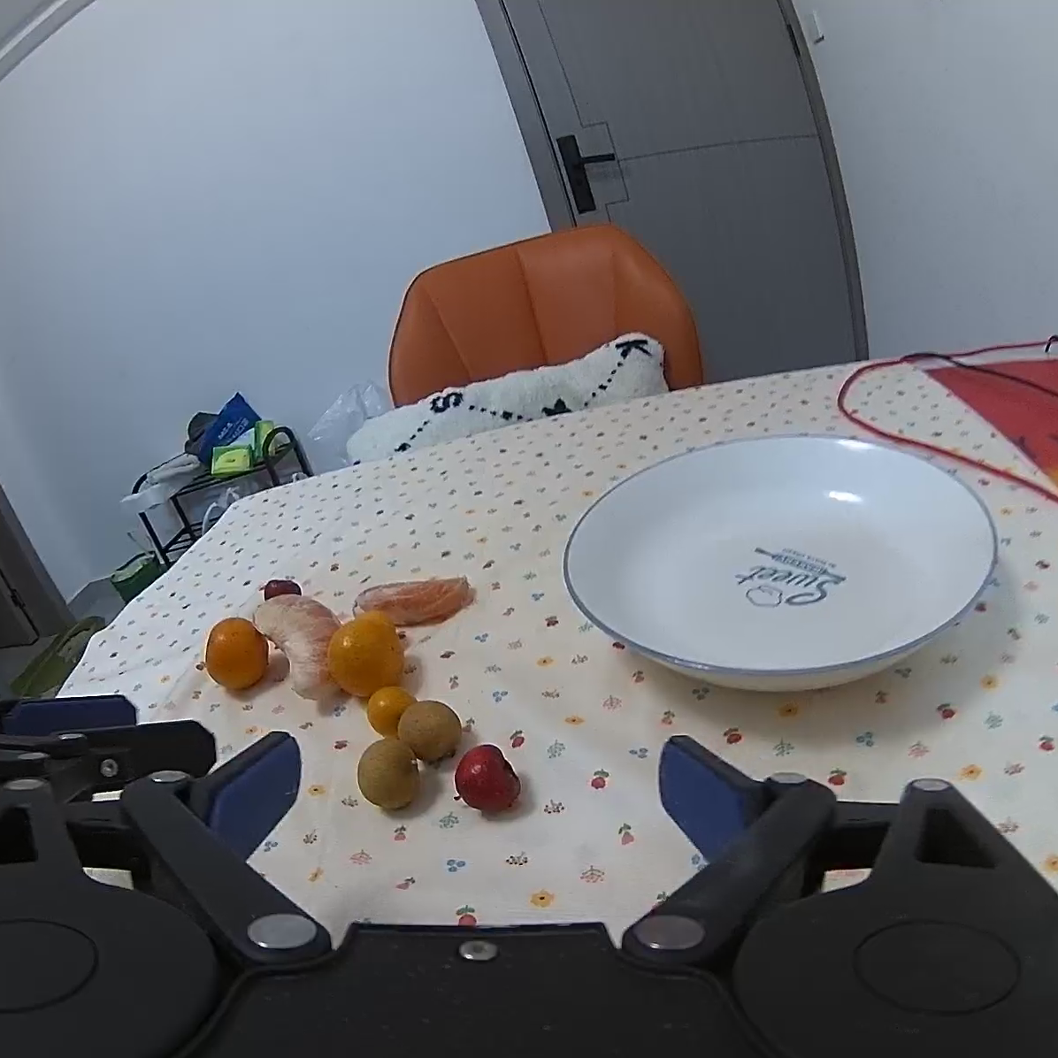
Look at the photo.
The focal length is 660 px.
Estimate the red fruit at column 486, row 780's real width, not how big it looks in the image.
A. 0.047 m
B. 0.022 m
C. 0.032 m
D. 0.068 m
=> B. 0.022 m
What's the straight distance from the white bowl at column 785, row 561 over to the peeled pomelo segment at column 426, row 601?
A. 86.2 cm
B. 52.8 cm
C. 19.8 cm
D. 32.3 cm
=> C. 19.8 cm
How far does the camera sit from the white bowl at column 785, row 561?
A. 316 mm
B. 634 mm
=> A. 316 mm
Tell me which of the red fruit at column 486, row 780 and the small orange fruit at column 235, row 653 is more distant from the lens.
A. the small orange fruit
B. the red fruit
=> A. the small orange fruit
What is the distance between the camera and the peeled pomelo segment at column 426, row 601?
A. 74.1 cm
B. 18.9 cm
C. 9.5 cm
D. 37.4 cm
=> D. 37.4 cm
